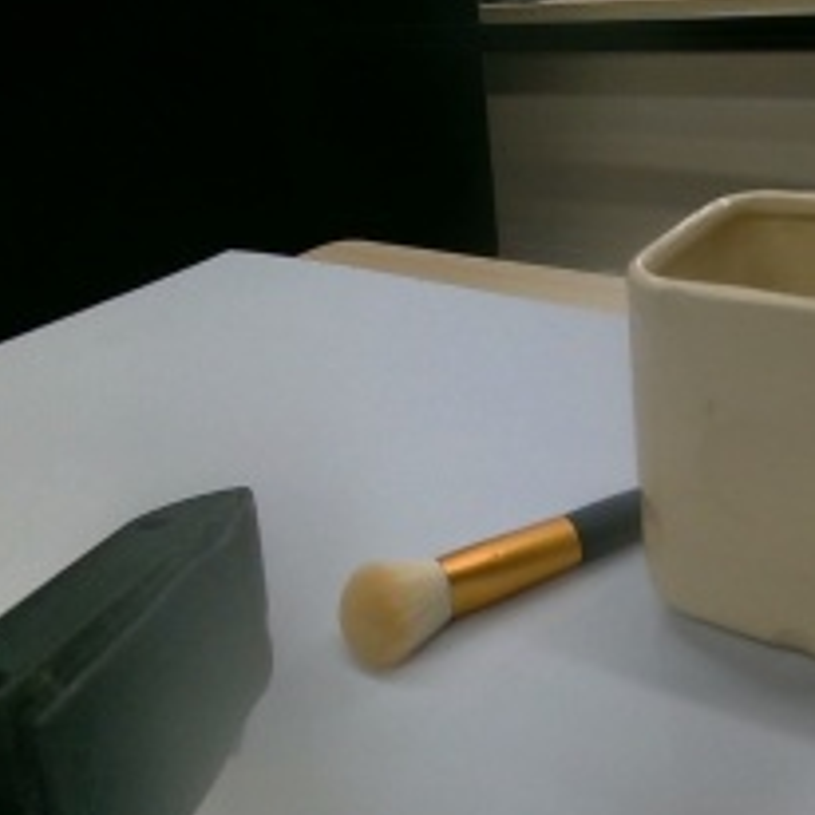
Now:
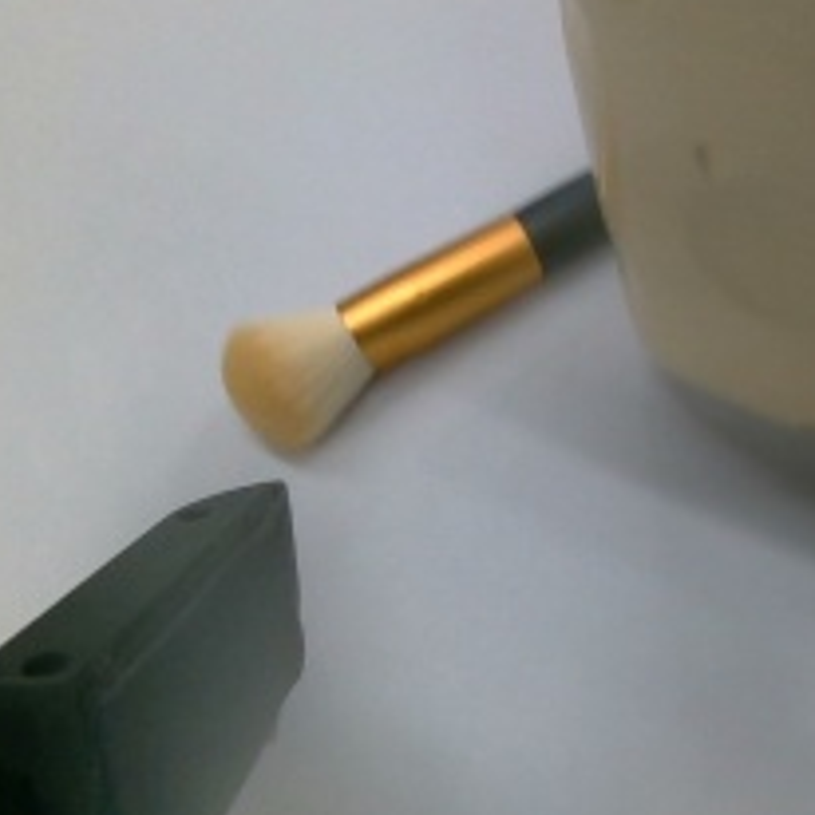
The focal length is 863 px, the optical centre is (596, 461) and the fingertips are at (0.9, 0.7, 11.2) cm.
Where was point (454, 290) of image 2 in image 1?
[522, 558]
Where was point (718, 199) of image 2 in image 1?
[718, 433]
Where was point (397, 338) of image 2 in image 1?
[477, 586]
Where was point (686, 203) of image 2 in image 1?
[700, 441]
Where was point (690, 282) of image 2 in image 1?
[700, 509]
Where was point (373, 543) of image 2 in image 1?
[441, 731]
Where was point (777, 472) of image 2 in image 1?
[760, 681]
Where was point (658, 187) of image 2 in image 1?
[684, 435]
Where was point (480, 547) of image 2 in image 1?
[530, 732]
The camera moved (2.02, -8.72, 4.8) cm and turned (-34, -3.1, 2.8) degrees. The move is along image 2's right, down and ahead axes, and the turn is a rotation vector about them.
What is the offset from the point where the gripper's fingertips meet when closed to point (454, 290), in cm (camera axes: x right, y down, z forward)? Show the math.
In image 1: (522, 558)
Lens distortion: small
Without the rotation = (522, 558) rotated by (34, 3.1, -2.8) degrees = (556, 14)
Shift in y = 14 - 290 = -276 px
Pixels from centre = 14 - 461 = -447 px
Depth = (focal length × move down - pixels from centre × move ahead) / shift = (863 × (-8.72) - (-447) × 4.8) / (-276) = (-7525.36 - (-2145.6)) / (-276) = -5379.76 / (-276) = 19.5 cm
Right of the camera = (x - centre x) × depth / focal length = (454 - 596) × 19.5 / 863 = -3.2 cm
Down from the camera = (y - centre y) × depth / focal length = (290 - 461) × 19.5 / 863 = -3.9 cm
Offset = (right, down, depth) - fingertips = (-3.2, -3.9, 19.5) - (0.9, 0.7, 11.2) = (-4.1, -4.6, 8.3) cm
Between the fingers? no
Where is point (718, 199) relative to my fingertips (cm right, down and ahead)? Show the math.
In image 1: (718, 433)
Lens distortion: small
Without the rotation = (718, 433) rotated by (34, 3.1, -2.8) degrees = (786, -176)
Shift in y = -176 - 199 = -375 px
Pixels from centre = -176 - 461 = -637 px
Depth = (focal length × move down - pixels from centre × move ahead) / shift = (863 × (-8.72) - (-637) × 4.8) / (-375) = (-7525.36 - (-3057.6)) / (-375) = -4467.76 / (-375) = 11.9 cm
Right of the camera = (x - centre x) × depth / focal length = (718 - 596) × 11.9 / 863 = 1.7 cm
Down from the camera = (y - centre y) × depth / focal length = (199 - 461) × 11.9 / 863 = -3.6 cm
Offset = (right, down, depth) - fingertips = (1.7, -3.6, 11.9) - (0.9, 0.7, 11.2) = (0.8, -4.3, 0.7) cm
Between the fingers? no
